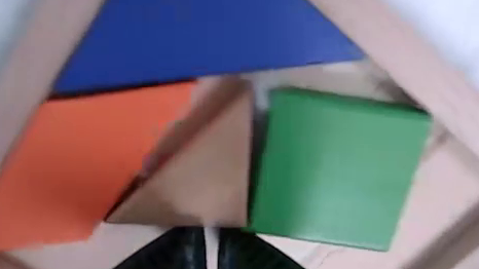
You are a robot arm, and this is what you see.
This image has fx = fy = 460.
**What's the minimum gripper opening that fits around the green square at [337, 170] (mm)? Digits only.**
40

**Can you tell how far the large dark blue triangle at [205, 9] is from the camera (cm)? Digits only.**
9.7

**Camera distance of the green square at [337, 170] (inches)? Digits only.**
4.4

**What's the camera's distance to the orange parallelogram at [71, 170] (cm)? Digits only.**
11.1

